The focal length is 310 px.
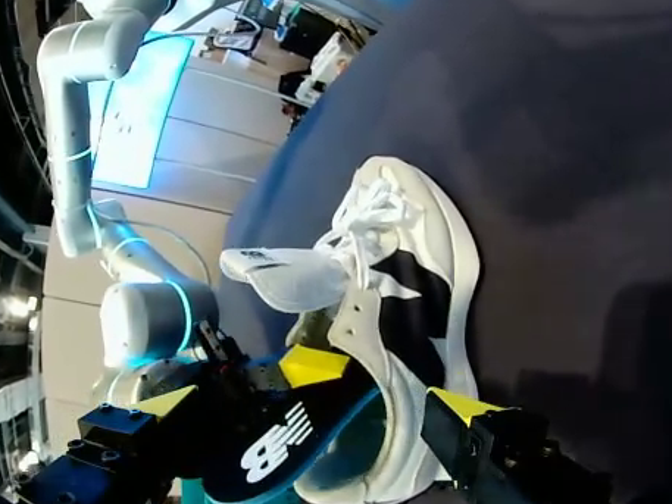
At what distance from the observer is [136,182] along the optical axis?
5.408ft

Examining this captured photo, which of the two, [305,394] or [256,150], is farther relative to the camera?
[256,150]

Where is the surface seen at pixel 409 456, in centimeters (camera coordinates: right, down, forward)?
(4.5, 11.7, 14.9)

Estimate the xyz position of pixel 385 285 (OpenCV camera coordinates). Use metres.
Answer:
(0.030, 0.020, 0.185)

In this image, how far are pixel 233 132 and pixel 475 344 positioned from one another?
2.708 metres

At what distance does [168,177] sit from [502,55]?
2275 mm

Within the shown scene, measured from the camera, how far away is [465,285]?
0.659 feet

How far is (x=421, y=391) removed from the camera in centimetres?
16.2

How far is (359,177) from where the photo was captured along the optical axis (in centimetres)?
27.1

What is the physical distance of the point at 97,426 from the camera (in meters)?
0.053

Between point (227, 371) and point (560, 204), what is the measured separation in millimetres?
257

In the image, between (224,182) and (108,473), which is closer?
(108,473)

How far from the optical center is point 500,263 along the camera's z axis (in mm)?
202

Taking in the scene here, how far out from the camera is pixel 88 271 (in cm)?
166.0

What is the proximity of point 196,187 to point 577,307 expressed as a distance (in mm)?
2345

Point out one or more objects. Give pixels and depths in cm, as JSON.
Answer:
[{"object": "shoe", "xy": [413, 284], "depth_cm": 19.1}]

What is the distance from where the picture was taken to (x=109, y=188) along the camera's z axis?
1.734 metres

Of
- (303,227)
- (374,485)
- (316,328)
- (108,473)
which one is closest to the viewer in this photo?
(108,473)
